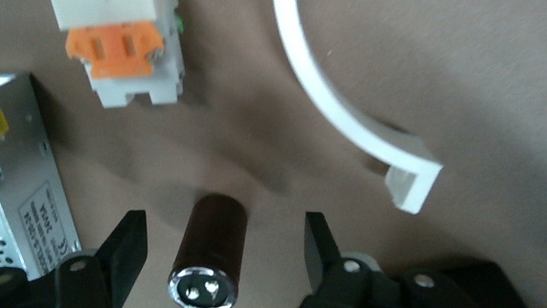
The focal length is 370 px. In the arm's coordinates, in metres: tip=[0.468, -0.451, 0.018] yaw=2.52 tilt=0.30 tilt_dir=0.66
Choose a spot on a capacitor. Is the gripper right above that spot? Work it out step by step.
Capacitor: pixel (208, 266)
Going straight down, the gripper lands at: (224, 240)
Error right in the picture ≈ -0.004 m
Error up in the picture ≈ 0.002 m
Picture right, in the arm's axes = (cos(yaw), sin(yaw)) = (cos(2.52), sin(2.52)) = (-0.813, 0.582)
Picture up, in the arm's axes = (-sin(yaw), cos(yaw)) = (-0.582, -0.813)
Move = error right × picture right + error up × picture up = -0.004 × (-0.813, 0.582) + 0.002 × (-0.582, -0.813) = (0.002, -0.004) m
Target = tip + move = (0.468, -0.451) + (0.002, -0.004) = (0.470, -0.455) m
Length of the move = √(0.002² + (-0.004)²) = 0.004 m
Lined up (within 0.02 m)? 0.004 < 0.02, so yes
